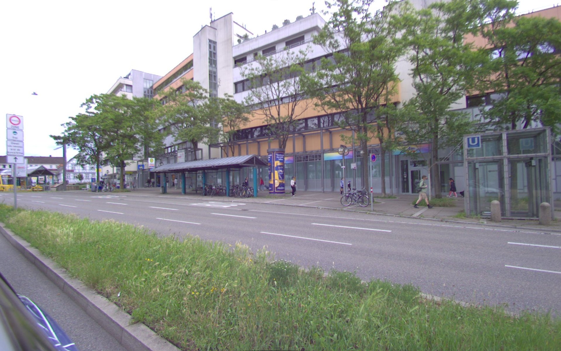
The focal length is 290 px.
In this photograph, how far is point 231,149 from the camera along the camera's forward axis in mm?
32636

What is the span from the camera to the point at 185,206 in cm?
2113

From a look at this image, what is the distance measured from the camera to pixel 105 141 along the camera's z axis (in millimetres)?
39989

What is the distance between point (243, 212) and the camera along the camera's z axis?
53.8 ft

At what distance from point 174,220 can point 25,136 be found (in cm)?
724

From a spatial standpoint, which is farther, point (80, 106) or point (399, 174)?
point (80, 106)

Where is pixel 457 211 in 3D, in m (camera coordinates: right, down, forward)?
(9.21, 1.82, 14.85)

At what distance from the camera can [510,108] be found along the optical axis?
13.3 metres

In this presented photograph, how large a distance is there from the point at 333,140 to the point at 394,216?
1882cm

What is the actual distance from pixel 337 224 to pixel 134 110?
3587 cm

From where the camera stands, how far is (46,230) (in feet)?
20.7

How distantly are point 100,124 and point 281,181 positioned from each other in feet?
79.6

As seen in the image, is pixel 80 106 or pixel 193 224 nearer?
pixel 193 224

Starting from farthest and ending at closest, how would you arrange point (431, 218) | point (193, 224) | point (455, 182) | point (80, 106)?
point (80, 106) → point (455, 182) → point (431, 218) → point (193, 224)

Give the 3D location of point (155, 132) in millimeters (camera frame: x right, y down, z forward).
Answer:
(-14350, -4785, 34637)

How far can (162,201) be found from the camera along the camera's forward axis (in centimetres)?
2595

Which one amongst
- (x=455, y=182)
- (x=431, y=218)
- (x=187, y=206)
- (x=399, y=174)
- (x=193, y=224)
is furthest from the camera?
(x=399, y=174)

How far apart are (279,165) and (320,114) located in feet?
34.4

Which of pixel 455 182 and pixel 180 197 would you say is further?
pixel 180 197

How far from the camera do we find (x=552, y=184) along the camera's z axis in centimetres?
1085

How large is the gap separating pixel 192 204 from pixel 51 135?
3073 cm

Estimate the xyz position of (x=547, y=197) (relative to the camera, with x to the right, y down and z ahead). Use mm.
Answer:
(10802, 890, 11603)

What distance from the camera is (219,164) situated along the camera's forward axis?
2629cm
